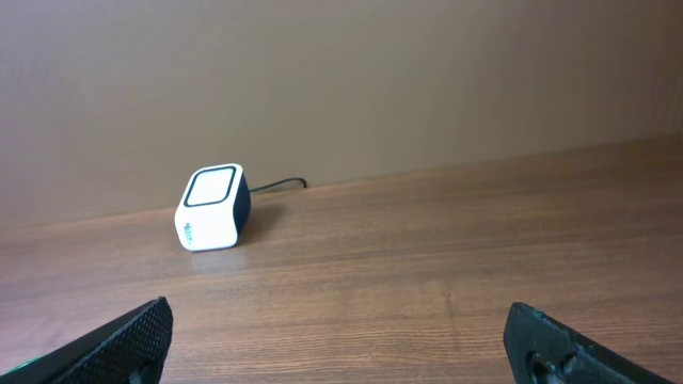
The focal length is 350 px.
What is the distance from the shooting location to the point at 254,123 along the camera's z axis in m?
0.60

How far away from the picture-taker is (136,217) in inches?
26.53

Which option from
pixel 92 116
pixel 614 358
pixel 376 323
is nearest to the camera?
pixel 614 358

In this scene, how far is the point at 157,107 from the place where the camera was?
60.2 cm

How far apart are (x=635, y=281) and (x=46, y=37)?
857 millimetres

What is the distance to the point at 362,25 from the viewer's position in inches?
20.71

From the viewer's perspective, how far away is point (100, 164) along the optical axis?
658 millimetres

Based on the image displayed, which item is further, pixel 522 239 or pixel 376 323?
pixel 522 239

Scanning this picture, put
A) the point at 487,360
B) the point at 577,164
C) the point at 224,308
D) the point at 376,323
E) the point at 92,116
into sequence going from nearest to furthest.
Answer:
the point at 487,360
the point at 376,323
the point at 224,308
the point at 577,164
the point at 92,116

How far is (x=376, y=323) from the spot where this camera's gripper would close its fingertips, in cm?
25.4

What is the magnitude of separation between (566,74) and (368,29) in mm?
319

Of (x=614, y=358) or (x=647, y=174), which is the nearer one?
(x=614, y=358)

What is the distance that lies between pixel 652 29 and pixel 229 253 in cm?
69.8

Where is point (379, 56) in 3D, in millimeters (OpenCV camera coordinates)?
(65, -212, 544)

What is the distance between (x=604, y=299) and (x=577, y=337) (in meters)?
0.31

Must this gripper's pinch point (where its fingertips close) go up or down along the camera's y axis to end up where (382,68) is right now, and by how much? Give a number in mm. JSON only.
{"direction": "up", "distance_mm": 230}

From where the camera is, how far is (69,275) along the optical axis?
1.696 ft

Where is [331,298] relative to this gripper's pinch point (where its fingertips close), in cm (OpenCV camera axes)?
(-0.7, 8.1, 27.7)

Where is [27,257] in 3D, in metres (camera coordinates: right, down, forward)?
(-0.546, 0.117, 0.601)

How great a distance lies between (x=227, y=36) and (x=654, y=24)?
639 mm

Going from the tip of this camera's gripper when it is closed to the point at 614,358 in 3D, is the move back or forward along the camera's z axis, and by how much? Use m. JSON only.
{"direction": "back", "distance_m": 0.032}

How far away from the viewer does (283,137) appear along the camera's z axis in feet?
2.01

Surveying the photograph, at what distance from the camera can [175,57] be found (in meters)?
0.56

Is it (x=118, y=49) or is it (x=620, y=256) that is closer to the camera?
(x=620, y=256)

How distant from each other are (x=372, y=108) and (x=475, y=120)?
17.4 cm

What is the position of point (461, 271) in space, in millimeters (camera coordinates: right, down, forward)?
(133, 87, 372)

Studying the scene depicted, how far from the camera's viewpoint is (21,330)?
0.42 meters
